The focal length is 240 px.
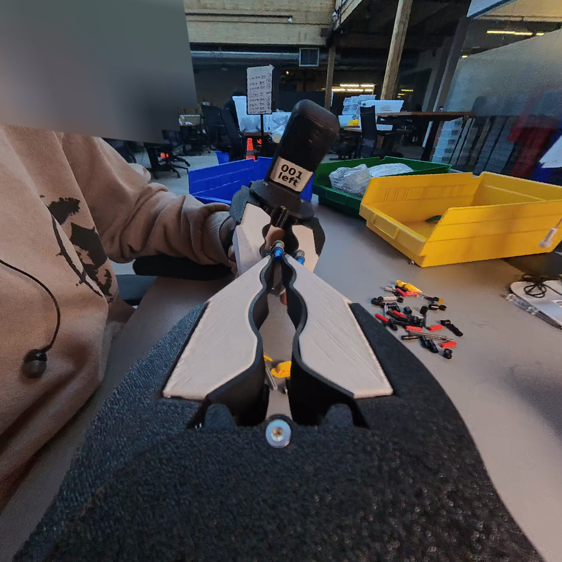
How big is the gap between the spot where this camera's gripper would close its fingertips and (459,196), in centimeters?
59.6

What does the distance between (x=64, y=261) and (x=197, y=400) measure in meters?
0.236

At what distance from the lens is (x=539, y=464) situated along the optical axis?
166 mm

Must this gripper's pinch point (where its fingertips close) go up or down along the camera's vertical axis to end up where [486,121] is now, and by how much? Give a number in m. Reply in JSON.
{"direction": "up", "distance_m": 2.802}

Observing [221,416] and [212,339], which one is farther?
[212,339]

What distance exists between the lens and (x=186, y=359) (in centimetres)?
7.3

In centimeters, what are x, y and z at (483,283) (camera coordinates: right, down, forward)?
(29.9, 0.4, 34.9)

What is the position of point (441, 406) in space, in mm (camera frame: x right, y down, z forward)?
(41, 32, 61)

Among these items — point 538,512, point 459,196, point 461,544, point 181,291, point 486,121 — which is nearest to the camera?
point 461,544

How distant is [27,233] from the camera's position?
188 millimetres

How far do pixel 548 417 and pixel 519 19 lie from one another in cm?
631.0

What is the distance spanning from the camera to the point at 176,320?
28.8 cm

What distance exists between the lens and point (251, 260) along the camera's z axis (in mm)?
168

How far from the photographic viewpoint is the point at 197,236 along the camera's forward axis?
0.334m

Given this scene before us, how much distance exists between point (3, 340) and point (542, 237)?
673 millimetres

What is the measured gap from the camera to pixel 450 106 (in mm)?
4655

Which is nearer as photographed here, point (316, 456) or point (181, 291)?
point (316, 456)

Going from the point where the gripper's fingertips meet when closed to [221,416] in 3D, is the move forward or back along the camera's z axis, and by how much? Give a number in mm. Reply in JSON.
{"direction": "back", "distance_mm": 95}

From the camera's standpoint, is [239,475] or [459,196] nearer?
[239,475]

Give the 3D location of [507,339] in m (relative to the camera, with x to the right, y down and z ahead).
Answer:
(0.250, 0.064, 0.261)

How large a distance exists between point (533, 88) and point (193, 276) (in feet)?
18.496

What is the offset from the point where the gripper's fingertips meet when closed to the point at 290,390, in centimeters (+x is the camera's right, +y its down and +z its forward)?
(0.9, 11.0, 5.3)

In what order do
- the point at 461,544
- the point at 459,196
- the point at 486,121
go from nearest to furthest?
the point at 461,544
the point at 459,196
the point at 486,121

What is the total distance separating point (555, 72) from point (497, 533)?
5.605 meters

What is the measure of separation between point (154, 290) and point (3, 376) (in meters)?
0.190

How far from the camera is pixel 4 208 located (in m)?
0.177

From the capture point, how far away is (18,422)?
0.545ft
